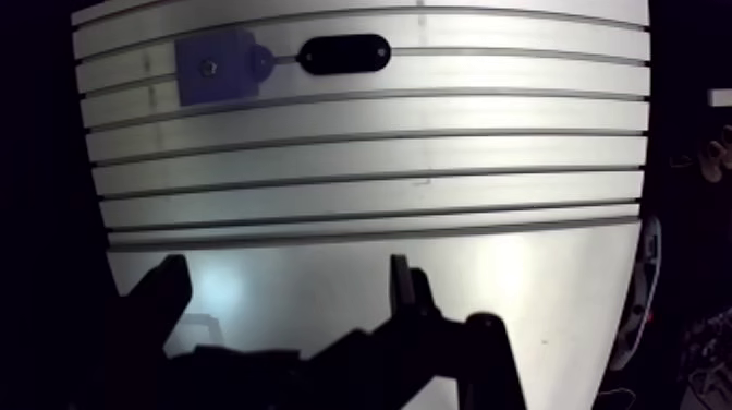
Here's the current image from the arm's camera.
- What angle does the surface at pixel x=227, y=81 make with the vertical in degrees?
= 88
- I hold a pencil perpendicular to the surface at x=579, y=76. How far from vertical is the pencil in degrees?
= 0
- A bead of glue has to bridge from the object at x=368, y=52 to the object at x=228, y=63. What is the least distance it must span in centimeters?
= 3.0
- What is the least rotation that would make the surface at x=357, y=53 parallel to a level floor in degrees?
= 2
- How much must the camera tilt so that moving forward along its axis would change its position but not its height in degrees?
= 73
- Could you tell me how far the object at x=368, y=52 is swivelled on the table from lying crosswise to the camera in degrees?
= 3
